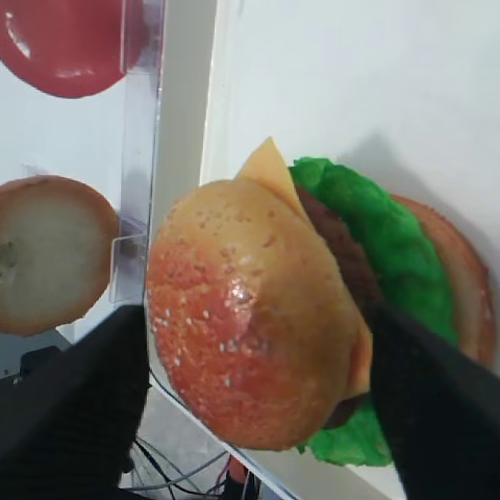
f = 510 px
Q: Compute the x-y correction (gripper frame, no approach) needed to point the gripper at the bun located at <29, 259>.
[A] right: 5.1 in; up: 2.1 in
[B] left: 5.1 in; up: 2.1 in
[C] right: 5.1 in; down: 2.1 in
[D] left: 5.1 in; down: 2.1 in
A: D
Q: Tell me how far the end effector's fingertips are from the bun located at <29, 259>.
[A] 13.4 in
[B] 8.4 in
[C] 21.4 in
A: B
